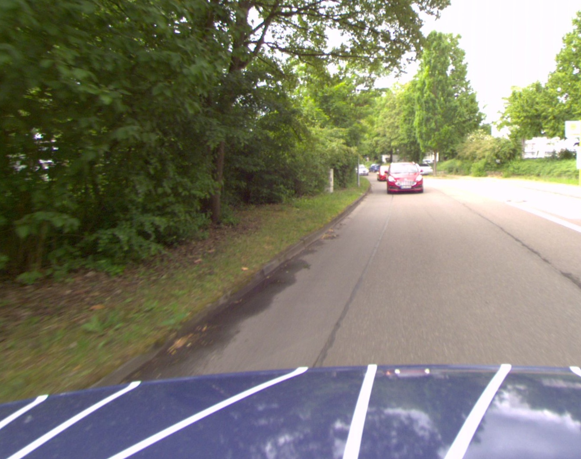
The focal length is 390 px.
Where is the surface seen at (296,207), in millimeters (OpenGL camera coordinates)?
(293, 687, -12290)

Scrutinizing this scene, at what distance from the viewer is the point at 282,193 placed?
13.0m

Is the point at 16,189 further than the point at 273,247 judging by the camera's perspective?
No

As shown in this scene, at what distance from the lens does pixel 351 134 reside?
69.0 feet

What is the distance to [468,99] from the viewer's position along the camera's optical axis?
45.2 meters

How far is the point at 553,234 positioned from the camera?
25.7ft

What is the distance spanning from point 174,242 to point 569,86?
26.7 m

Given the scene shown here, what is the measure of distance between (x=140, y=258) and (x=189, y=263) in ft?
3.22

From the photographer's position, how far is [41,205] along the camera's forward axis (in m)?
4.59

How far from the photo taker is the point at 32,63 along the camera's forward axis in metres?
3.60

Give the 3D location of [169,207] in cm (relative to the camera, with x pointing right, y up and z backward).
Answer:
(-175, 38, -659)

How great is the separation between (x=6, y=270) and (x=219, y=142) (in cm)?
260

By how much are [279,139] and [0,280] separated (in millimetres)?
8603

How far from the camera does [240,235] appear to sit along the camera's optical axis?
338 inches

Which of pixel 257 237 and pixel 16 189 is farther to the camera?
pixel 257 237

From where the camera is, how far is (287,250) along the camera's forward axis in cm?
738

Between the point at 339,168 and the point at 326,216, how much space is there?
942 cm

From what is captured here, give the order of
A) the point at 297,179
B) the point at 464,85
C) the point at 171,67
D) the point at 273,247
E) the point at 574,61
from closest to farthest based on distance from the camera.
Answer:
the point at 171,67 → the point at 273,247 → the point at 297,179 → the point at 574,61 → the point at 464,85

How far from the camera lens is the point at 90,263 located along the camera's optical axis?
5565 millimetres

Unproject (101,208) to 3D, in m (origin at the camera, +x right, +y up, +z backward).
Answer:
(-2.39, 0.33, -5.89)

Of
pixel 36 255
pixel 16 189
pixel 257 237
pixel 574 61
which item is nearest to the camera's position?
pixel 16 189

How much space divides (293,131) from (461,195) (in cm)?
1036

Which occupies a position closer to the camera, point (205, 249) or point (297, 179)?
point (205, 249)
